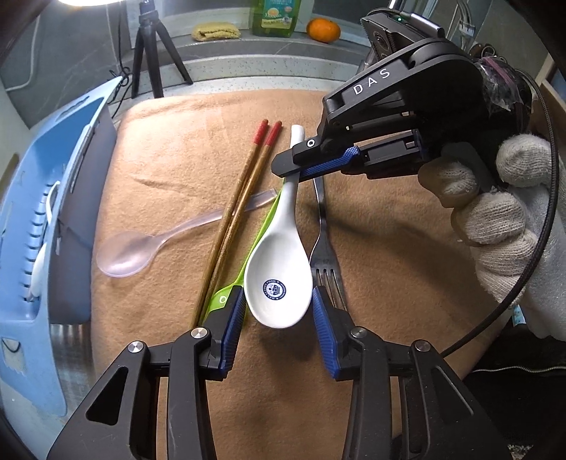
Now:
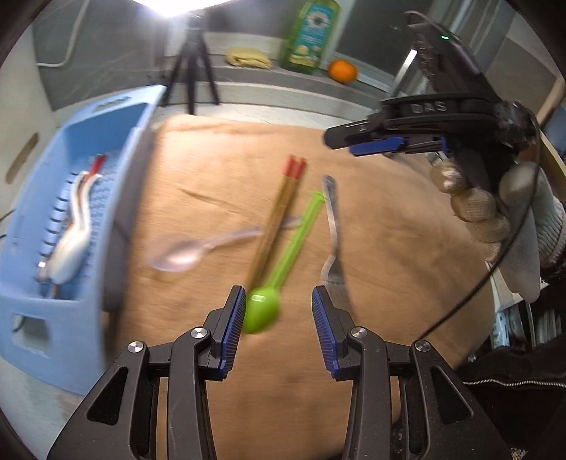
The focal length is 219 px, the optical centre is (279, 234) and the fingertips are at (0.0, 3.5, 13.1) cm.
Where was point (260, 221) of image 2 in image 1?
[224, 202]
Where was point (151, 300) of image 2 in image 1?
[109, 310]
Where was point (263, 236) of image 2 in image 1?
[227, 220]
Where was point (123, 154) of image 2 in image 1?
[73, 154]
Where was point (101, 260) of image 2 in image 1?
[46, 274]
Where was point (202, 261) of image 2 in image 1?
[156, 260]
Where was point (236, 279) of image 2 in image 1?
[196, 278]
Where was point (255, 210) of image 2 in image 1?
[218, 189]
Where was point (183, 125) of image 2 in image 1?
[143, 111]
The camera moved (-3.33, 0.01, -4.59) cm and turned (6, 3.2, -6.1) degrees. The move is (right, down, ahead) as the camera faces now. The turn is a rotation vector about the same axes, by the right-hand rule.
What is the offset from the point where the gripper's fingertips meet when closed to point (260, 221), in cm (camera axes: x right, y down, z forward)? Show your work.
In image 1: (224, 202)
Lens distortion: small
Without the rotation = (224, 202) rotated by (-6, -3.2, 6.1) degrees = (214, 218)
Parallax in x = 214 - 260 = -46 px
Pixels from centre = 214 - 279 = -65 px
Depth = (focal length * move right - pixels from centre * move ahead) / parallax = (219 * (-3.33) - (-65) * (-4.59)) / (-46) = (-729.27 - 298.35) / (-46) = -1027.62 / (-46) = 22.3 cm
Right of the camera = (x - centre x) * depth / focal length = (260 - 279) * 22.3 / 219 = -1.9 cm
Down from the camera = (y - centre y) * depth / focal length = (221 - 234) * 22.3 / 219 = -1.3 cm
From the fingertips = (right, down, depth) - fingertips = (-1.9, -1.3, 22.3) - (0.0, 3.5, 13.1) = (-1.9, -4.8, 9.2) cm
Is that point where the fingertips would close? no
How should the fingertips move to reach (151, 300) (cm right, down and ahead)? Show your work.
In image 1: (109, 310)
Lens distortion: too large to triangulate
Depth ~ 15.0 cm
Right of the camera ~ -10.4 cm
Down from the camera ~ 5.4 cm
From the fingertips = (right, down, depth) - fingertips = (-10.4, 5.4, 15.0) - (0.0, 3.5, 13.1) = (-10.4, 1.9, 1.9) cm
Is that point where the fingertips would close? no
